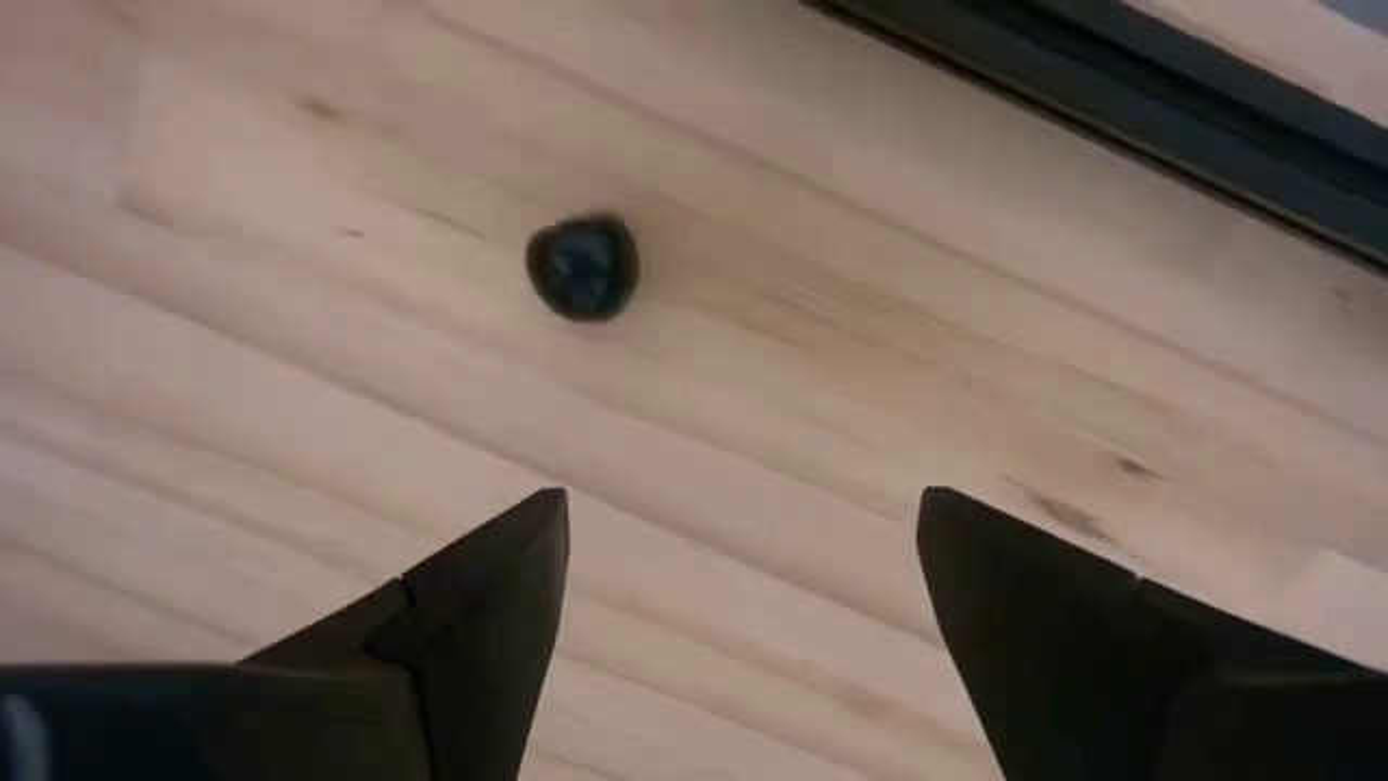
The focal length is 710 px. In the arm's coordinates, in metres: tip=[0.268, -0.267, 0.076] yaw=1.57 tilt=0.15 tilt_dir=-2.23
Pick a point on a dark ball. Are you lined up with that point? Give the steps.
Dark ball: pixel (582, 265)
Where the gripper would land: (769, 383)
Error right in the image ~ -0.045 m
Error up in the image ~ 0.032 m
Image right, in the arm's axes = (cos(yaw), sin(yaw)) = (cos(1.57), sin(1.57)) = (0.001, 1.000)
Image up, in the arm's axes = (-sin(yaw), cos(yaw)) = (-1.000, 0.001)
Move = error right * image right + error up * image up = -0.045 * (0.001, 1.000) + 0.032 * (-1.000, 0.001) = (-0.032, -0.045) m
New position = tip + move = (0.268, -0.267) + (-0.032, -0.045) = (0.236, -0.312) m
Length of the move = sqrt((-0.032)**2 + (-0.045)**2) = 0.055 m
Lined up (within 0.02 m)? 0.055 >= 0.02, so no
